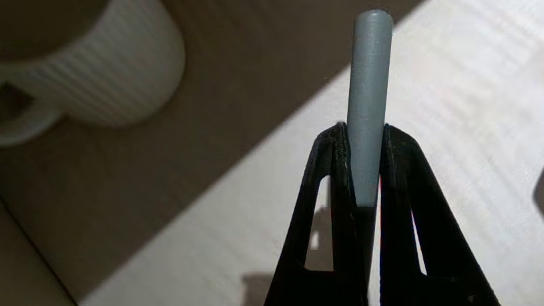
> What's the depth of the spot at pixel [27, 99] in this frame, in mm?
293 mm or so.
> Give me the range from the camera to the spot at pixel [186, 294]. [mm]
Depth: 265 mm.
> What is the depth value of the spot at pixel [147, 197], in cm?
28.3 cm or so.
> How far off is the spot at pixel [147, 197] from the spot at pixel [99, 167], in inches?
They're about 1.5 in apart.
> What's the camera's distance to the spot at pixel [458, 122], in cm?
26.3 cm or so.
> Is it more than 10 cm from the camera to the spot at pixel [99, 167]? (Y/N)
Y.
